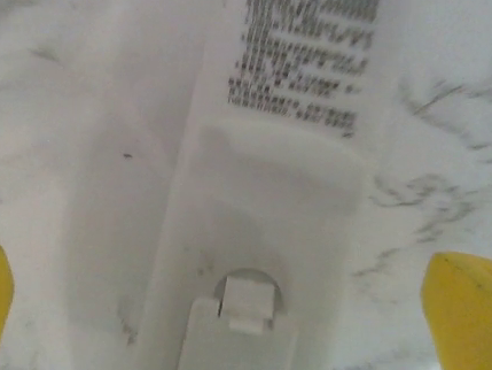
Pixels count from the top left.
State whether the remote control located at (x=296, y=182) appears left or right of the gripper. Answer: right
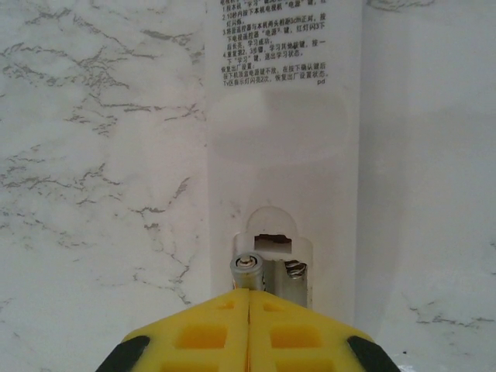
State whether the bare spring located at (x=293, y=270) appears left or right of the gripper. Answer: right
